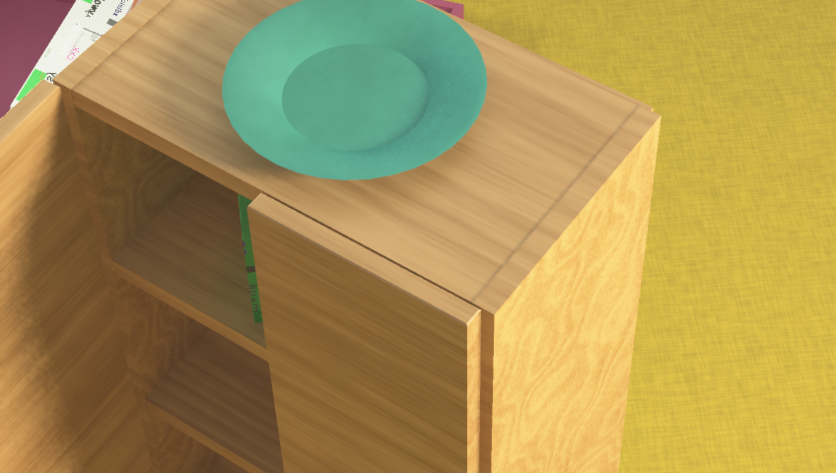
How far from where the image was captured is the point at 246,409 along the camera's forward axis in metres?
1.383

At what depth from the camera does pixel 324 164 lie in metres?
1.067

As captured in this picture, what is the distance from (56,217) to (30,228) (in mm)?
27

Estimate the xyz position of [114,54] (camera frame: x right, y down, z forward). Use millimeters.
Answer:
(-193, -116, 1149)

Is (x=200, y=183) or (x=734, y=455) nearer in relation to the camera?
(x=200, y=183)

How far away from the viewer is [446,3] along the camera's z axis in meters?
2.013

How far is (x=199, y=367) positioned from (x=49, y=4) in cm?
92.0

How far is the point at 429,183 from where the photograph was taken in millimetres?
1073

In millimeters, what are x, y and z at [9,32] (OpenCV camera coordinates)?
(-491, -246, 2167)

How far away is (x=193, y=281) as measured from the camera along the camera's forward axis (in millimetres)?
1247

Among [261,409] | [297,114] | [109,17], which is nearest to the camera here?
[297,114]

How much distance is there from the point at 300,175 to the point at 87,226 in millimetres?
217

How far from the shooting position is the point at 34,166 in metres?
1.144

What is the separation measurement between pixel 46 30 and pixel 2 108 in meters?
0.135

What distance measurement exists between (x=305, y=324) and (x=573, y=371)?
18.8cm

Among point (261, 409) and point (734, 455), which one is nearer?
point (261, 409)

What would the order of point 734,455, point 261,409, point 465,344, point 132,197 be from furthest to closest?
point 734,455
point 261,409
point 132,197
point 465,344

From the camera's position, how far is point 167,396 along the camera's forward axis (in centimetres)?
139.2

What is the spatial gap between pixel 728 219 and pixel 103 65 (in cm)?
98.1

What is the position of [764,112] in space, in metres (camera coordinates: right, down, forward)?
(0.396, -0.141, 2.061)

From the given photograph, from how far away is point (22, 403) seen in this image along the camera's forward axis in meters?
1.250

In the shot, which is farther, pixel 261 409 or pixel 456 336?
pixel 261 409

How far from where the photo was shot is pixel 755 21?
215.8 centimetres
